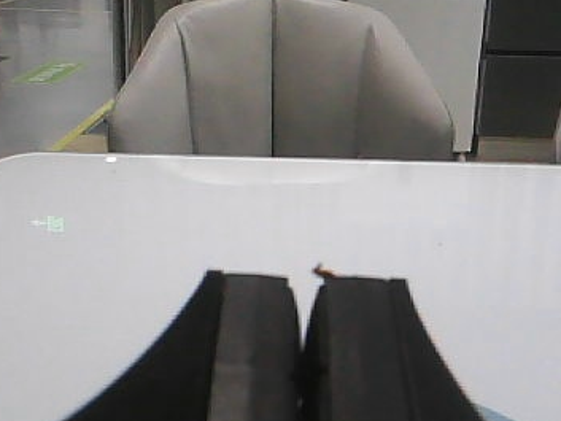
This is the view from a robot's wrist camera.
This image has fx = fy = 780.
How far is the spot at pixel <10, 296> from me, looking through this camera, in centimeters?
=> 58.7cm.
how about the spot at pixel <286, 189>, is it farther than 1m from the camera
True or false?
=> false
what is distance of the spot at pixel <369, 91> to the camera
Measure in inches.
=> 44.6in or so.
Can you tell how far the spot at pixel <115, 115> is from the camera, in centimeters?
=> About 105.2cm.
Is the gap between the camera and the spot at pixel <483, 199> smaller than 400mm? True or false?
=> false
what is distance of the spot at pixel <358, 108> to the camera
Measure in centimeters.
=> The depth is 114.6cm.
